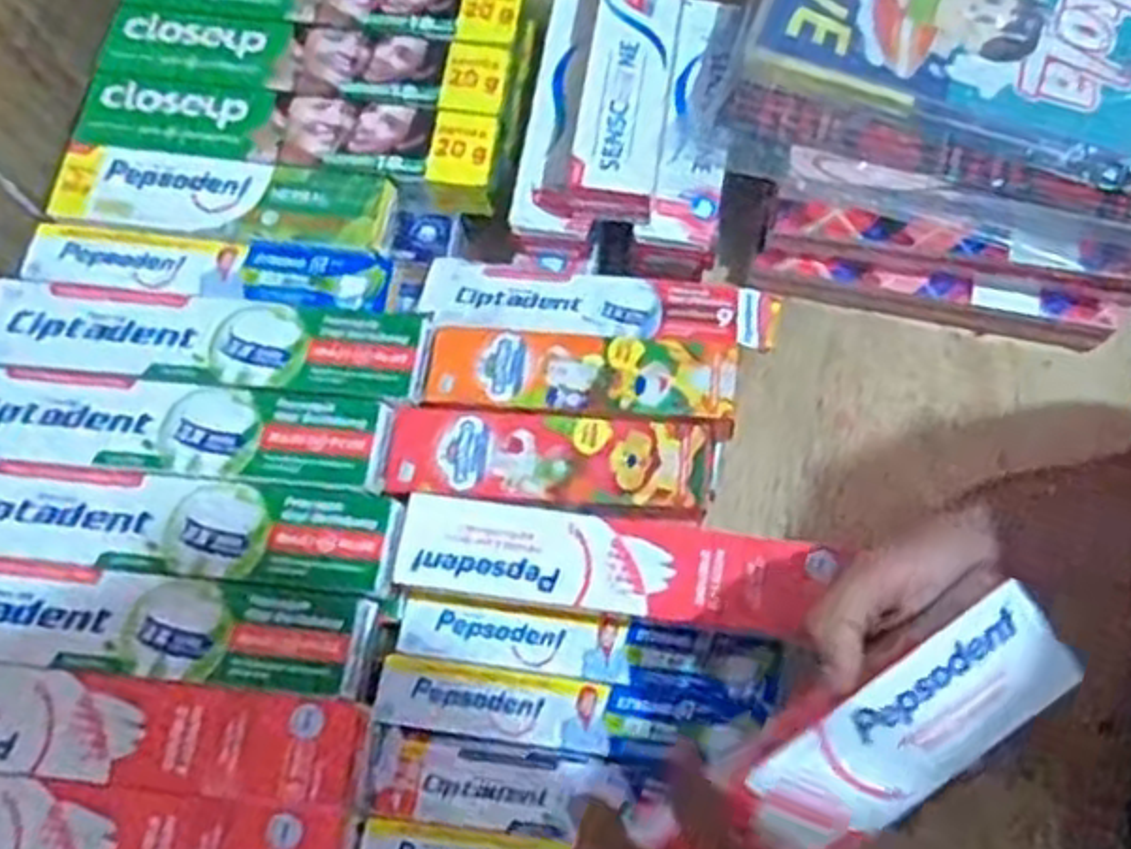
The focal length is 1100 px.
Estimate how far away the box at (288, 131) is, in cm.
62.2
